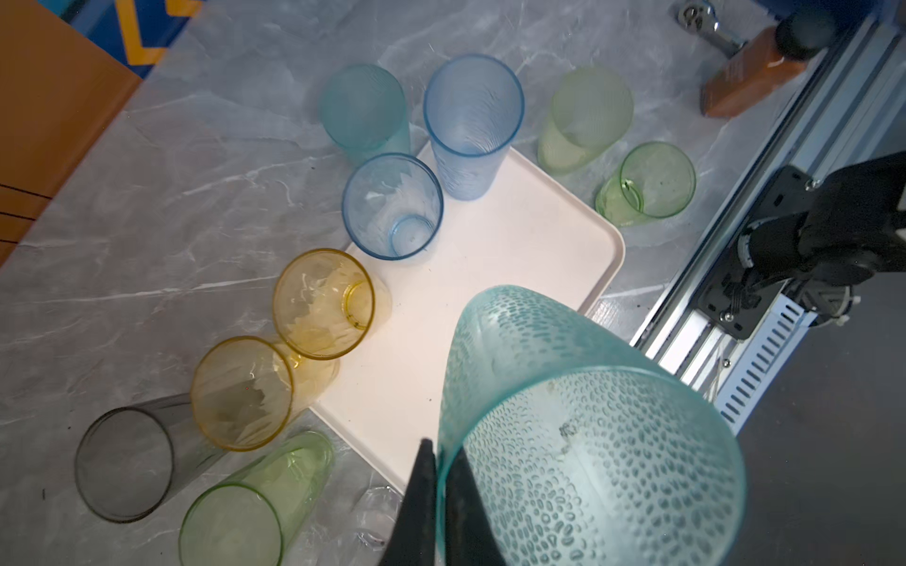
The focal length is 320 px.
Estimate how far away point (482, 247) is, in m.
0.392
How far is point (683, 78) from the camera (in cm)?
40.0
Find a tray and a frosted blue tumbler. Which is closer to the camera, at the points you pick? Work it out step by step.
Tray: at (526, 237), depth ≈ 39.1 cm
Frosted blue tumbler: at (473, 95), depth ≈ 30.6 cm
Comparison: 30.6 < 39.1
Closer: frosted blue tumbler
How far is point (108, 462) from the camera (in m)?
0.264
